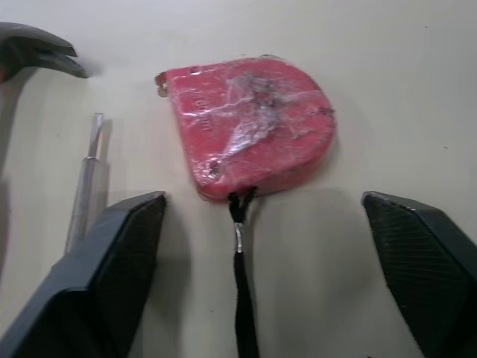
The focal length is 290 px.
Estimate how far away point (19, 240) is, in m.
0.091
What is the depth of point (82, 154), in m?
0.108
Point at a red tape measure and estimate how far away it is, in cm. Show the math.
Location: (250, 127)
Edge pixels: (180, 138), (334, 112)
Apparent span = sqrt((334 - 180)^2 + (138 - 112)^2) = 156 px
Physical span ≈ 5.8 cm
Depth = focal length * physical span / apparent span = 290 * 5.8 / 156 = 10.8 cm
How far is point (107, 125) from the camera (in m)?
0.116
